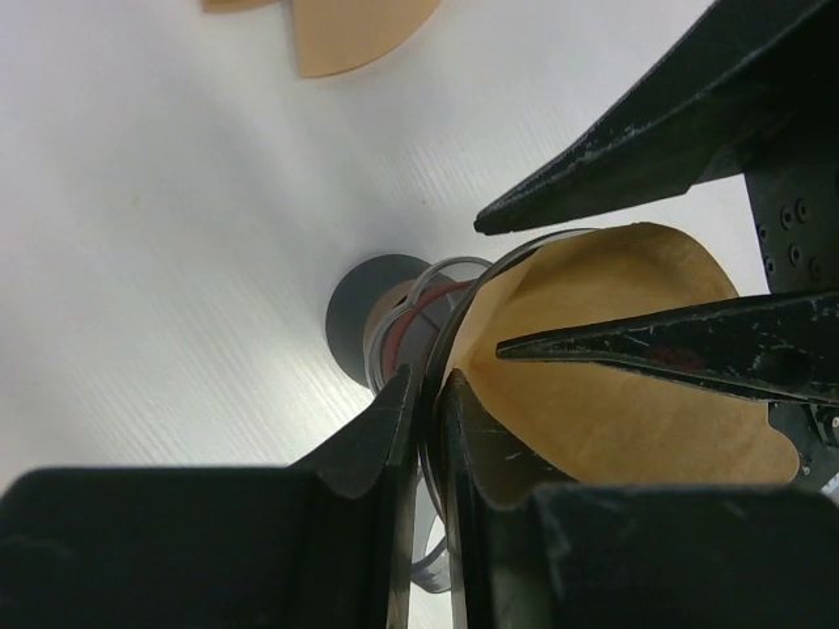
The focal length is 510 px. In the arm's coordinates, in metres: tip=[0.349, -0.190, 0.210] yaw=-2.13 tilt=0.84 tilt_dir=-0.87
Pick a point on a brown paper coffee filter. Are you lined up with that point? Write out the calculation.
Brown paper coffee filter: pixel (607, 425)
Spot straight below the gripper: (340, 323)
Gap right in the picture ≈ 0.065 m
Gap up in the picture ≈ -0.021 m
Picture right, in the arm's axes = (cos(yaw), sin(yaw)) = (cos(-2.13), sin(-2.13)) = (-0.531, -0.848)
Picture up, in the arm's axes = (-sin(yaw), cos(yaw)) = (0.848, -0.531)
Move = gap right · picture right + gap up · picture up = 0.065 · (-0.531, -0.848) + (-0.021) · (0.848, -0.531) = (-0.052, -0.044) m
New position = tip + move = (0.349, -0.190) + (-0.052, -0.044) = (0.297, -0.234) m
Length of the move = √((-0.052)² + (-0.044)²) = 0.068 m
Lined up (within 0.02 m)? 0.068 ≥ 0.02, so no
